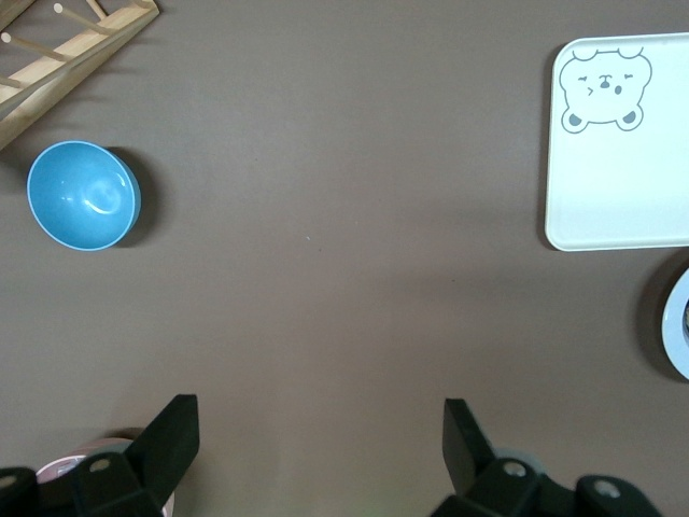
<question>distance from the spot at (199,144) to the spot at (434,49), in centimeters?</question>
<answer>around 32.6 centimeters</answer>
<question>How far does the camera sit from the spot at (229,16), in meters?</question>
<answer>around 0.518 meters</answer>
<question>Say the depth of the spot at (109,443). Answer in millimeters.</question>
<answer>around 609 millimeters</answer>
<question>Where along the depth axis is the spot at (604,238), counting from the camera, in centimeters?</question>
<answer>around 56.5 centimeters</answer>
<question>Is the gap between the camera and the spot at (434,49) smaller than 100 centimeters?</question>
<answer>yes</answer>
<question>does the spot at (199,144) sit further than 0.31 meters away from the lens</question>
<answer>yes</answer>
